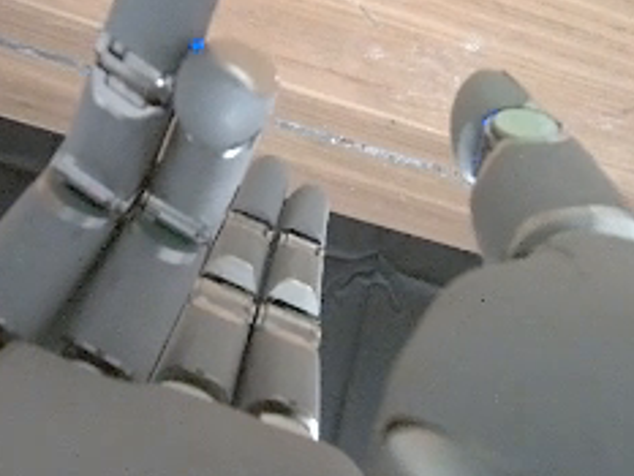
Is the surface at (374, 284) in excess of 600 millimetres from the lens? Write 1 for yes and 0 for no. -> 1
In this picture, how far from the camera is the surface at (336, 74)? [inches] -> Around 15.6 inches
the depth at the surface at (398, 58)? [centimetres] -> Around 35.9 centimetres
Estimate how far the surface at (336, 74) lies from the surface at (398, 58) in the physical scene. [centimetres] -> Around 5.0 centimetres
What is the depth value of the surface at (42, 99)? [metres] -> Around 0.565 metres
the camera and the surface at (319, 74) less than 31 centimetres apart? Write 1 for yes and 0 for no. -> 0
